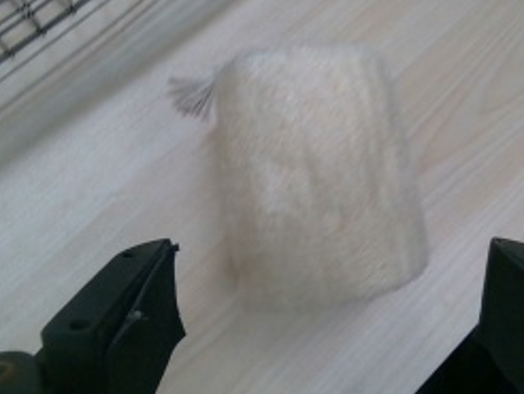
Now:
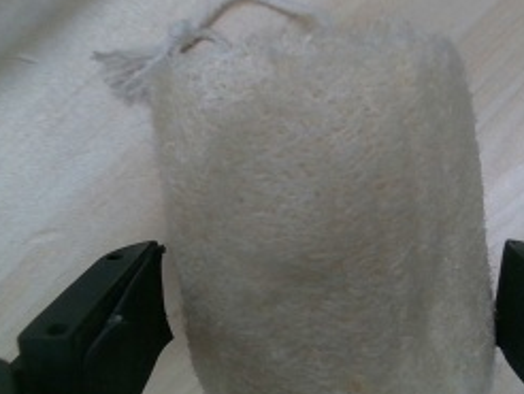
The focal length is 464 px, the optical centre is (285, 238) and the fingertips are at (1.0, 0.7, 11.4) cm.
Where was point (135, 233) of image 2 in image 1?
[180, 198]
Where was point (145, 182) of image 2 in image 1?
[190, 163]
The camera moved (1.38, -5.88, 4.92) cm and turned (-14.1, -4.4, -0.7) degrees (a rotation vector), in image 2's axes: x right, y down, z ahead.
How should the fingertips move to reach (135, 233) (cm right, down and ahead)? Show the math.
In image 1: (180, 198)
Lens distortion: small
Corrected for the turn = (180, 198) rotated by (14.1, 4.4, 0.7) degrees = (214, 78)
Disparity in y = 78 − 233 = -155 px
Pixels from centre = 78 − 238 = -160 px
Depth = (focal length × move down − pixels from centre × move ahead) / disparity = (464 × (-5.88) − (-160) × 4.92) / (-155) = (-2728.32 − (-787.2)) / (-155) = -1941.12 / (-155) = 12.5 cm
Right of the camera = (x − centre x) × depth / focal length = (135 − 285) × 12.5 / 464 = -4.0 cm
Down from the camera = (y − centre y) × depth / focal length = (233 − 238) × 12.5 / 464 = -0.1 cm
From the fingertips = (right, down, depth) − fingertips = (-4.0, -0.1, 12.5) − (1.0, 0.7, 11.4) = (-5.0, -0.8, 1.1) cm
Between the fingers? no
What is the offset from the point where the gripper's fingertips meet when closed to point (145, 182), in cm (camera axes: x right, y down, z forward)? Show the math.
In image 1: (190, 163)
Lens distortion: small
Corrected for the turn = (190, 163) rotated by (14.1, 4.4, 0.7) degrees = (223, 39)
Disparity in y = 39 − 182 = -143 px
Pixels from centre = 39 − 238 = -199 px
Depth = (focal length × move down − pixels from centre × move ahead) / disparity = (464 × (-5.88) − (-199) × 4.92) / (-143) = (-2728.32 − (-979.08)) / (-143) = -1749.24 / (-143) = 12.2 cm
Right of the camera = (x − centre x) × depth / focal length = (145 − 285) × 12.2 / 464 = -3.7 cm
Down from the camera = (y − centre y) × depth / focal length = (182 − 238) × 12.2 / 464 = -1.5 cm
From the fingertips = (right, down, depth) − fingertips = (-3.7, -1.5, 12.2) − (1.0, 0.7, 11.4) = (-4.7, -2.2, 0.8) cm
Between the fingers? no
